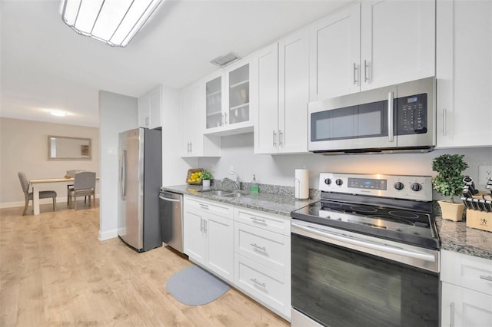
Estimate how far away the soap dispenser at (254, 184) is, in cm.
248.2
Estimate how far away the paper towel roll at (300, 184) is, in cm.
196.7
